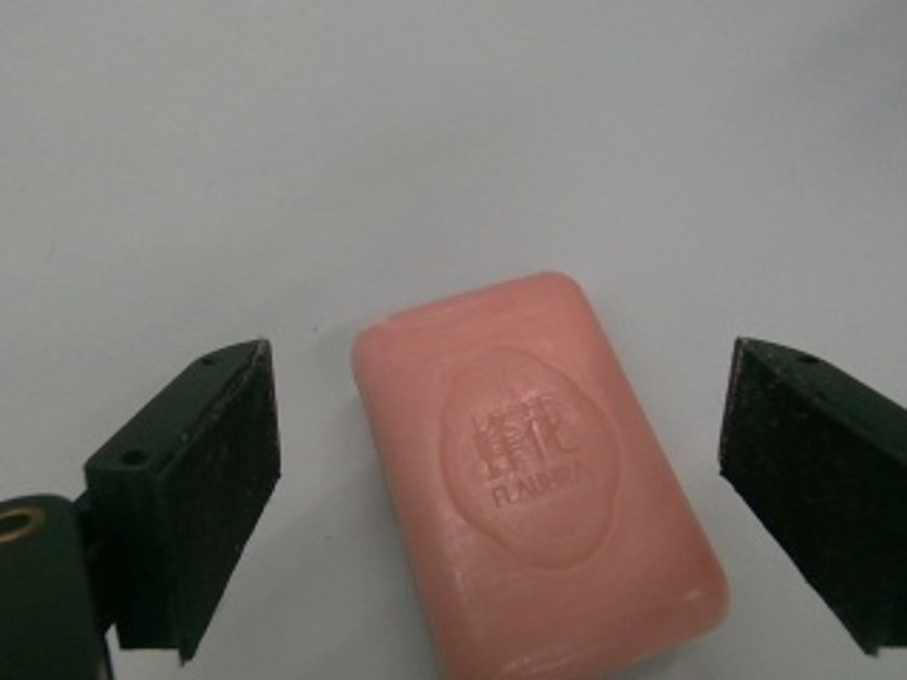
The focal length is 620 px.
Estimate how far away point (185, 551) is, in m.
0.069
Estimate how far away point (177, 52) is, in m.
0.207
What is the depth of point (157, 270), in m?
0.168
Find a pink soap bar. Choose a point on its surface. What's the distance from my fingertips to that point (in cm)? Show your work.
Where the fingertips would meet: pixel (489, 381), depth ≈ 11.4 cm
Pink soap bar: pixel (568, 573), depth ≈ 10.7 cm
Ahead = object depth - fingertip depth = 10.7 - 11.4 = -0.7 cm
Right of the fingertips ≈ 1.3 cm
Down from the fingertips ≈ 3.3 cm
Straight-line distance = sqrt(ahead^2 + right^2 + down^2) = sqrt((-0.7)^2 + 1.3^2 + 3.3^2) = 3.6 cm
